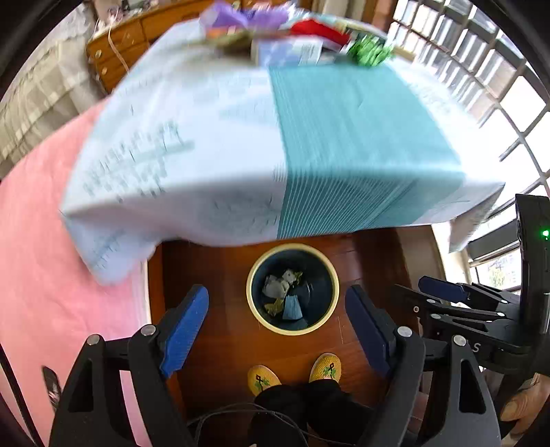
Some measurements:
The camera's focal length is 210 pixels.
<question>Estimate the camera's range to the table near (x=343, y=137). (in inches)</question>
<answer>About 6.7 inches.</answer>
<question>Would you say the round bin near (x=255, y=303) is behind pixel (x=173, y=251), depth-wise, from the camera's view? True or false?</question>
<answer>false</answer>
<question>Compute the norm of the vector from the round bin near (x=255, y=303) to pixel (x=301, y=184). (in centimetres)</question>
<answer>Estimated: 44.6 centimetres.</answer>
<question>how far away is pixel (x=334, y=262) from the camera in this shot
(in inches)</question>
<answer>Close to 32.0 inches.</answer>
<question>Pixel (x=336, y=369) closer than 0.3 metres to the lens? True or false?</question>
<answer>false</answer>
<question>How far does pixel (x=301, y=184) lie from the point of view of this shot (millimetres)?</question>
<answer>It's roughly 165 millimetres from the lens.</answer>
